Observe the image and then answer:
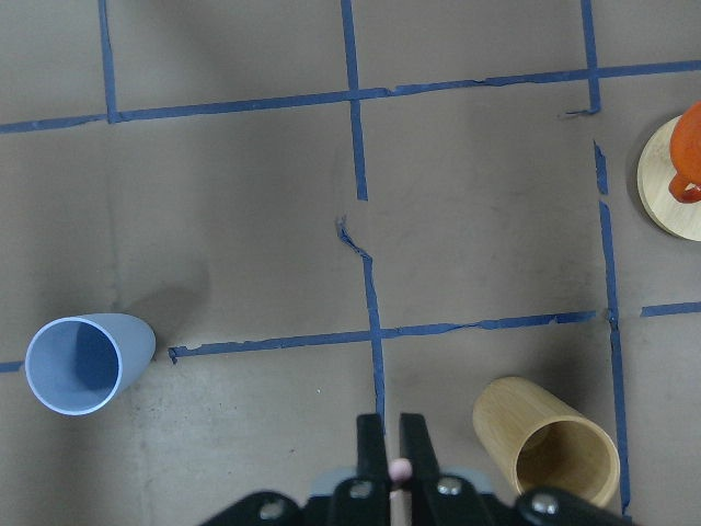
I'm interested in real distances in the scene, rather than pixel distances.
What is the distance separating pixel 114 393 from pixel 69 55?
13.37 inches

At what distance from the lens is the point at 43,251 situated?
507 millimetres

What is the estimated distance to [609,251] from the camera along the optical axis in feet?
1.644

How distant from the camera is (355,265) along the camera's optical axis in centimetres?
50.4

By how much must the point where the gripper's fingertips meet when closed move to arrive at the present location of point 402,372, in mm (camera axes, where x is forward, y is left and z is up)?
(346, -35, -52)

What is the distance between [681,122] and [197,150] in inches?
16.51

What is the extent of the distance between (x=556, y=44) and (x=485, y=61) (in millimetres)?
72

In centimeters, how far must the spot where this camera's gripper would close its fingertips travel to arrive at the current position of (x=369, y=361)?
34.9

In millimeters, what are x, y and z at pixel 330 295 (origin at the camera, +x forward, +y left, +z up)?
(505, 27, -36)

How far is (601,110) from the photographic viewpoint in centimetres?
49.8

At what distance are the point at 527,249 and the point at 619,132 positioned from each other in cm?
14.6

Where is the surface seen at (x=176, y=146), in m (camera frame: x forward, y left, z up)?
(0.503, 0.179, 0.113)

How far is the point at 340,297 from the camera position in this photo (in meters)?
0.505

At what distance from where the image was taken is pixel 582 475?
403 millimetres

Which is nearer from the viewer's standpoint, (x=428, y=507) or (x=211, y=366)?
(x=428, y=507)

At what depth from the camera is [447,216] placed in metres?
0.502

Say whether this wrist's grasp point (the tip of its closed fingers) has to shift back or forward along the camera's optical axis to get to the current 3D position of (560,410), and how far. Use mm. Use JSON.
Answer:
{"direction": "forward", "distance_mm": 235}

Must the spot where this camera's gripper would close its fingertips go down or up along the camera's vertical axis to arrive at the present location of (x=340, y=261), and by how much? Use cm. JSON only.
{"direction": "up", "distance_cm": 5.8}

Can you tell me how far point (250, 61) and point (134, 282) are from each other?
0.248 meters

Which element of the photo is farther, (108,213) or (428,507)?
(108,213)

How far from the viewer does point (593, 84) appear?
19.60 inches

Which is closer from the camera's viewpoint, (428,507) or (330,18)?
(428,507)

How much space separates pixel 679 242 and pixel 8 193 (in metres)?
0.672

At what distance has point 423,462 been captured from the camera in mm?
127

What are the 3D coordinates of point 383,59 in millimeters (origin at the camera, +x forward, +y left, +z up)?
(499, -26, 197)
